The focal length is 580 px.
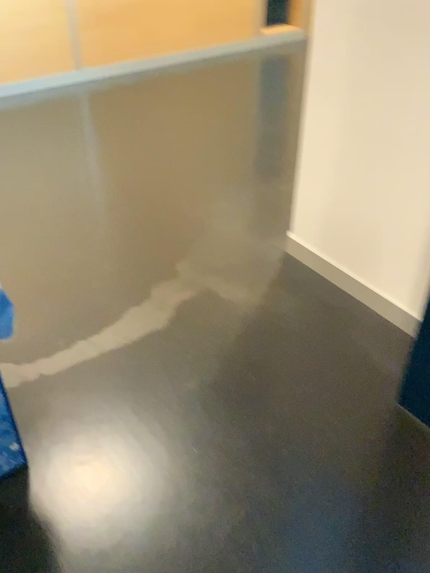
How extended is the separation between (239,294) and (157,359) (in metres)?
0.46

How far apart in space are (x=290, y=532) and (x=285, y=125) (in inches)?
106

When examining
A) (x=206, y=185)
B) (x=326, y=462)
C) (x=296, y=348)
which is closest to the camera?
(x=326, y=462)

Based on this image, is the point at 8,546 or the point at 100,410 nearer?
the point at 8,546

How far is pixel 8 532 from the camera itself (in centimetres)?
141

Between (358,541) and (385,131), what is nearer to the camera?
(358,541)

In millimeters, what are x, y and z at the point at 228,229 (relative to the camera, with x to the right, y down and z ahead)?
(61, -260, 2611)

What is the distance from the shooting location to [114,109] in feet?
12.6

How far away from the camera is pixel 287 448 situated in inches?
63.9

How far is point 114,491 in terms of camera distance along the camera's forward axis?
1.51 m

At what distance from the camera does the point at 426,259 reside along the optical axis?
185 cm

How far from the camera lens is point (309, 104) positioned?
2.04 metres

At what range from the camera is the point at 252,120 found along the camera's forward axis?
12.1 ft

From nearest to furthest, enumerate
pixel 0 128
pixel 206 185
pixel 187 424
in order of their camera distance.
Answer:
1. pixel 187 424
2. pixel 206 185
3. pixel 0 128

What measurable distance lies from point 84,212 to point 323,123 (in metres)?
1.24

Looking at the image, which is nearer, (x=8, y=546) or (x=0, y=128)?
(x=8, y=546)

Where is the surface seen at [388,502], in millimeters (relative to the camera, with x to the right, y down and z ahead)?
(450, 562, 1481)

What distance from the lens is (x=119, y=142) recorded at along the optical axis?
341cm

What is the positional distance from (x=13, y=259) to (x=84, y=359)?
27.8 inches

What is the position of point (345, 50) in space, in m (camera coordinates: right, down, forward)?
(0.42, -0.75, 1.84)

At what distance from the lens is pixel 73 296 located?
2.18 metres

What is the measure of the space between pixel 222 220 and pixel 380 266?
0.87m

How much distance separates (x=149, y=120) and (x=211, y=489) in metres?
2.73
